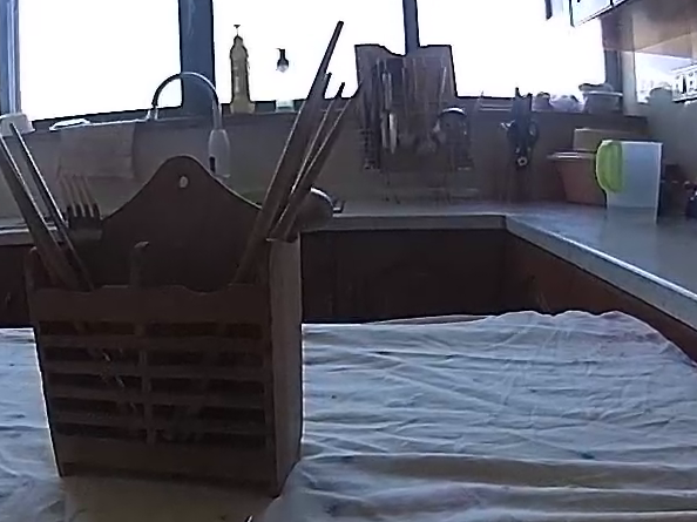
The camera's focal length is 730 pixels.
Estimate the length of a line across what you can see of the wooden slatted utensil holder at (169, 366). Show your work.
Real size: about 18.9 cm
Opposite edges: (162, 164), (166, 478)
Size in the image = sqrt((166 - 162)^2 + (478 - 164)^2) = 314 px
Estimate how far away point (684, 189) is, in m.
1.440
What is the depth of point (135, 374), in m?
0.393
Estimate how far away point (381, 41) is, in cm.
205.9
